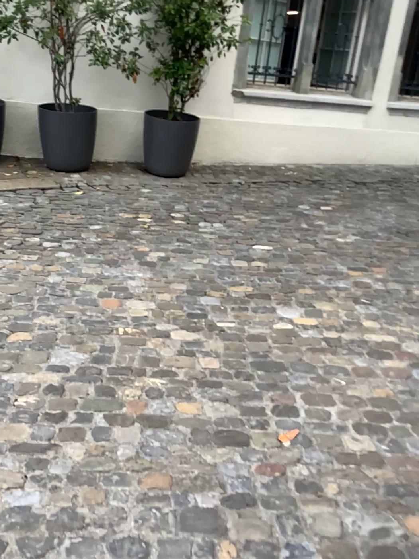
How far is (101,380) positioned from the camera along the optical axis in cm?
244

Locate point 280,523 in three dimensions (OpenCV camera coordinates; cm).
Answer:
(20, 70, 181)

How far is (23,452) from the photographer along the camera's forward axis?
1.99m

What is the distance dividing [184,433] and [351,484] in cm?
57

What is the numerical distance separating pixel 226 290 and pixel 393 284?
1.04 metres

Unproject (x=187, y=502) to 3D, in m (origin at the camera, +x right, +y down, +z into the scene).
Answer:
(-0.06, 0.66, 1.85)

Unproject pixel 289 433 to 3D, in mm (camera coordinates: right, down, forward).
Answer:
(280, 544, 2229)

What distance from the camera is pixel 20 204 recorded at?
4.66 meters

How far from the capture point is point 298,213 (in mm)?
5043

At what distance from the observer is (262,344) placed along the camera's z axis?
113 inches

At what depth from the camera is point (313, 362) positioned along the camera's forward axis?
2.75m

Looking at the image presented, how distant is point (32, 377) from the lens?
241 centimetres

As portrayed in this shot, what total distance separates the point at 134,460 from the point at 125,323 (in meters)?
1.01

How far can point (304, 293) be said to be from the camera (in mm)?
3475

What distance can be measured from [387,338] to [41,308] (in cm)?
166

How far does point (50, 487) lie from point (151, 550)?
386 mm

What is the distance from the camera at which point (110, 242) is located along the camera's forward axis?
13.0 feet
